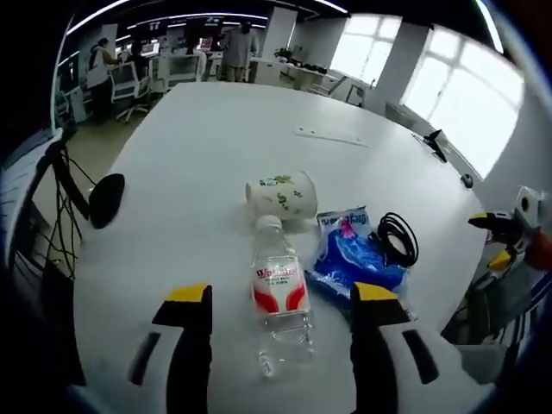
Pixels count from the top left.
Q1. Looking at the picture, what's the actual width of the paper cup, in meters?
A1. Approx. 0.06 m.

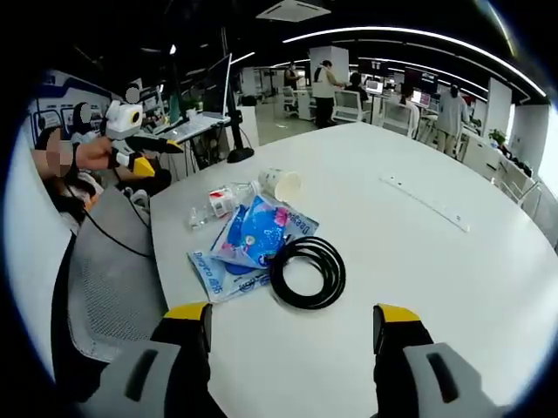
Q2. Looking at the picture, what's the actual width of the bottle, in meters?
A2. Approx. 0.06 m.

